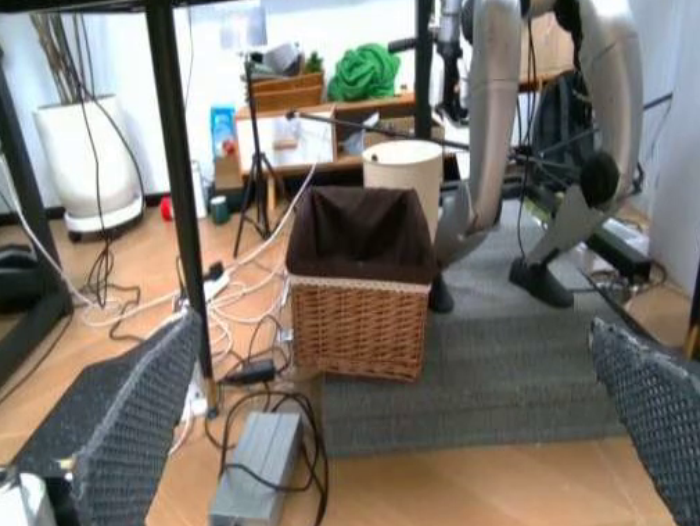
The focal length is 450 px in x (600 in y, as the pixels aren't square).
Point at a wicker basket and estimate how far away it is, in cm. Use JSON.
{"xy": [356, 328], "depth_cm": 98.8}
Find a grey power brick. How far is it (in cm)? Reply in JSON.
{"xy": [246, 504], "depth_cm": 90.6}
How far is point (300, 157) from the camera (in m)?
2.284
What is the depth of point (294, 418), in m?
1.072
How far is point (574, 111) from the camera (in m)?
2.103
